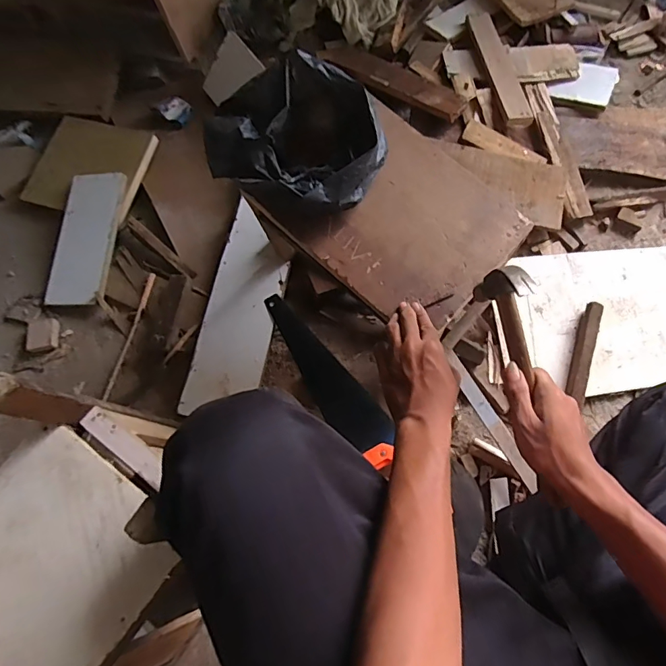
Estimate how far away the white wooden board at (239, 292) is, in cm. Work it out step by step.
Opposite edges: (245, 198), (183, 415)
Real span ≈ 38.5 cm
Span in pixels = √((245 - 183)² + (415 - 198)²) = 226 px
Focal length ≈ 460 px
Depth = focal length · real span / span in pixels = 460 · 38.5 / 226 = 78.4 cm
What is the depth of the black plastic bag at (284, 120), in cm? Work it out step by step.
Opposite edges: (203, 136), (385, 136)
Real span ≈ 22.4 cm
Span in pixels = 385 - 203 = 182 px
Depth = focal length · real span / span in pixels = 460 · 22.4 / 182 = 56.6 cm
